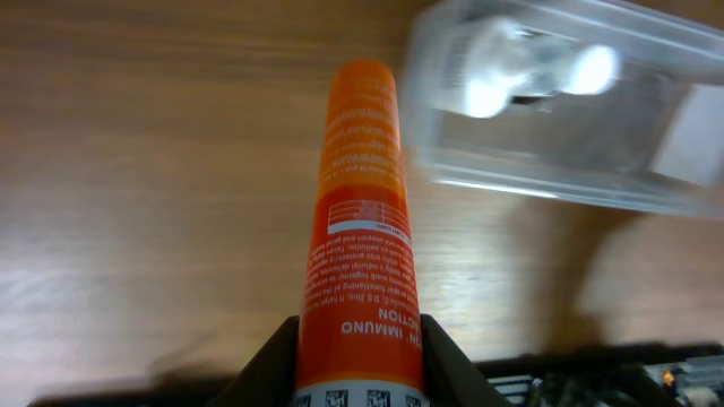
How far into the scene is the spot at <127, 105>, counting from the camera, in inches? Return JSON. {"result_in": 11.0}
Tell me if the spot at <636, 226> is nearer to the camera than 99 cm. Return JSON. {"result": true}
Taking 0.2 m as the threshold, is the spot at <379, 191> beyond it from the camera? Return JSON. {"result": false}
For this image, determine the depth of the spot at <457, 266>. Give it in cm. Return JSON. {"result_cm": 39.9}
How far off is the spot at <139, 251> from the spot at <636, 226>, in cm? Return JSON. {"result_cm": 53.7}
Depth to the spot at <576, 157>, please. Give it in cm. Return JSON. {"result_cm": 38.3}
